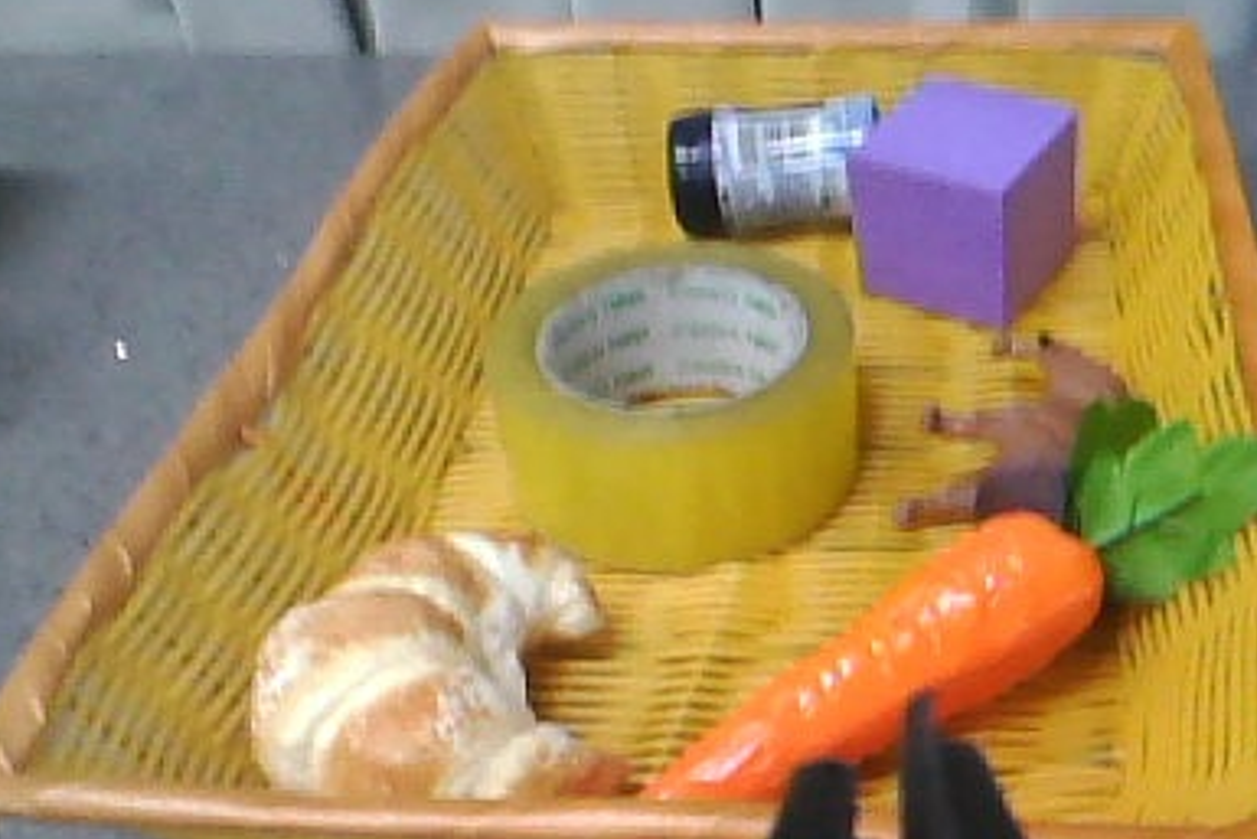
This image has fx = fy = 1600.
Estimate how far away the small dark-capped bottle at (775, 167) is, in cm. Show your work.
Physical size ≈ 4.4 cm
Edges: (771, 108), (781, 228)
Size in pixels = √((781 − 771)² + (228 − 108)²) = 120 px
Distance from the camera = focal length × physical size ÷ size in pixels = 1600 × 4.4 ÷ 120 = 58.7 cm
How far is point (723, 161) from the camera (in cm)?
58.1
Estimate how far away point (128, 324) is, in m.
0.59
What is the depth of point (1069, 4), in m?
0.74
